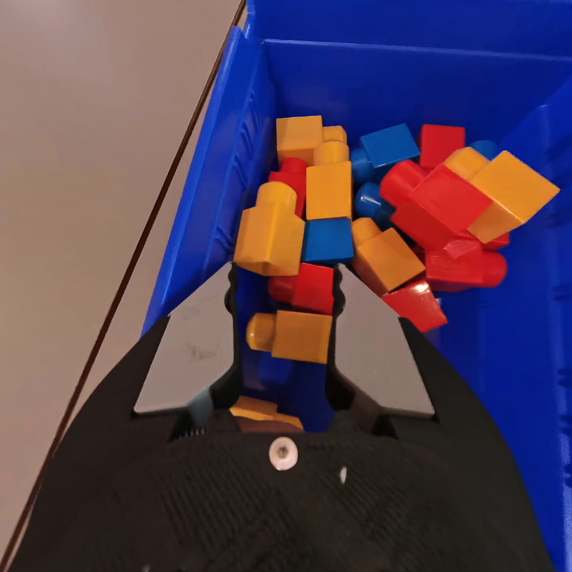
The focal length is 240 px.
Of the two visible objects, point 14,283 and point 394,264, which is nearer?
point 394,264

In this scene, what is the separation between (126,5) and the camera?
283 mm

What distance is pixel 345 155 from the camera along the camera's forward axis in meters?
0.177

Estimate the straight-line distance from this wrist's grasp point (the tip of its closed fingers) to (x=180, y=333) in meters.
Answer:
0.084

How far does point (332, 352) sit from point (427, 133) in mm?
203

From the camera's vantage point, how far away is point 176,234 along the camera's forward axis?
107mm

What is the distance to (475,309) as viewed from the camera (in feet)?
0.614

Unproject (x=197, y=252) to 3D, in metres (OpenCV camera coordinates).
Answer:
(-0.045, -0.017, 0.121)

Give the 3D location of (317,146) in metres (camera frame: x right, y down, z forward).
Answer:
(0.024, -0.108, 0.185)

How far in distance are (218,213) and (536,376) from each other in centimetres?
20.6

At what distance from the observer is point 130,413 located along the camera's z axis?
2.38 inches

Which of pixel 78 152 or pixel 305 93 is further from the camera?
pixel 78 152

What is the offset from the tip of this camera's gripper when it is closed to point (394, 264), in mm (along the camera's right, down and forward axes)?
(76, 0, 14)

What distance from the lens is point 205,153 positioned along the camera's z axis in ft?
0.380

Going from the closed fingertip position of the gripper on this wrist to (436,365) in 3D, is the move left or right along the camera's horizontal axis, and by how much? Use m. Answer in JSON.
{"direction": "right", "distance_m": 0.046}

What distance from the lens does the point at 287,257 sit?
0.151 m

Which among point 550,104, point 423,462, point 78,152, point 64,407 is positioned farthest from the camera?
point 78,152

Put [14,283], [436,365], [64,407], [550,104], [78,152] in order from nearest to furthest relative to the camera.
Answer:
1. [436,365]
2. [550,104]
3. [64,407]
4. [14,283]
5. [78,152]

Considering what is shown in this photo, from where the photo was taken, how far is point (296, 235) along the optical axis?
0.158 meters

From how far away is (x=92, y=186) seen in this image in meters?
0.232

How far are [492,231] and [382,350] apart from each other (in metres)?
0.137

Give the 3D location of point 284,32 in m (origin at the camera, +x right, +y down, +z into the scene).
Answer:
(-0.001, -0.162, 0.154)

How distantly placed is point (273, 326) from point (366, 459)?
0.120 metres

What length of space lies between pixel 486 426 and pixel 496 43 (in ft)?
0.696

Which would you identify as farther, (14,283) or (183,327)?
(14,283)

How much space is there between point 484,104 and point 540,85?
0.028 m

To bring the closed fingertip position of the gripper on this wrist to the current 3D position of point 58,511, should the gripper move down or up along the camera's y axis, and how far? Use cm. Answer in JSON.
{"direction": "down", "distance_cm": 5.7}
